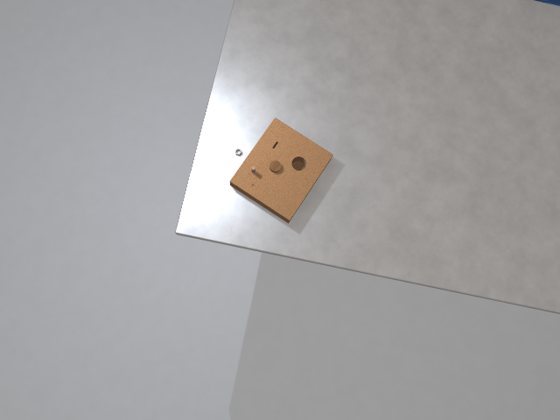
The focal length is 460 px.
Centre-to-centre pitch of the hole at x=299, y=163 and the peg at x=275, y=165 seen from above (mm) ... 63 mm
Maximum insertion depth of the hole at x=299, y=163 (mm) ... 36 mm
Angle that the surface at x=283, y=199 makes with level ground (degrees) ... 0°
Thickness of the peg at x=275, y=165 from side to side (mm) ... 29 mm
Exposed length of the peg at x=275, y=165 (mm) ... 11 mm
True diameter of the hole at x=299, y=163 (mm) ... 38 mm
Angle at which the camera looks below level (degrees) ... 77°
